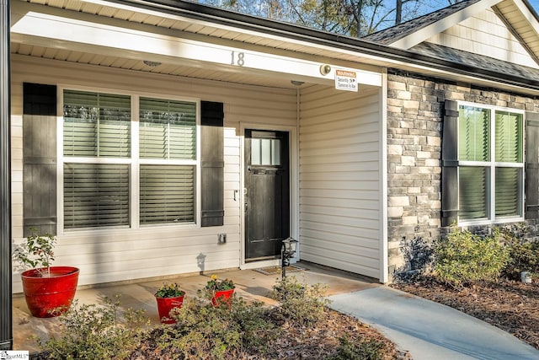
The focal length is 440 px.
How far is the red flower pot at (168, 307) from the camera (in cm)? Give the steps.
Endpoints: (169, 297), (169, 324)
Physical span ≈ 22.9 cm
Apparent span = 324 - 297 = 27 px
Distance = focal length × physical span / apparent span = 440 × 22.9 / 27 = 373.2 cm
